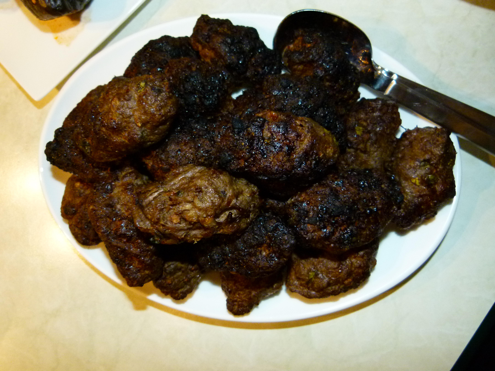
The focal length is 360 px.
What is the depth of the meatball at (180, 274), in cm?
26.2
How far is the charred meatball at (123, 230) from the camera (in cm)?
24.9
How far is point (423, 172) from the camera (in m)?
0.251
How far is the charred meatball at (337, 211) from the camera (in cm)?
24.1
